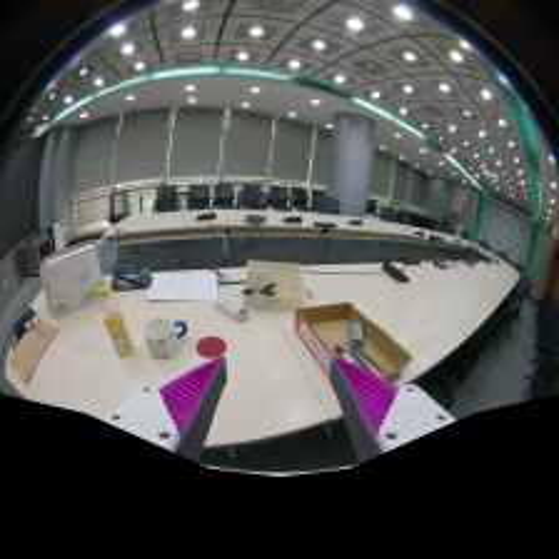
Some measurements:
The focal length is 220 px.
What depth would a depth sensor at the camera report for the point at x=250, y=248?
Somewhere near 7.1 feet.
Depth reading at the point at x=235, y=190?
Maybe 17.7 feet.
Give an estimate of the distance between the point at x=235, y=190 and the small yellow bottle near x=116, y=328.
roughly 18.3 feet
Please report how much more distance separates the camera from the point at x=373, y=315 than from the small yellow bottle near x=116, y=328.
1.3 feet.
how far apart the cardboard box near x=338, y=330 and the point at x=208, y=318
I get 1.5 feet.
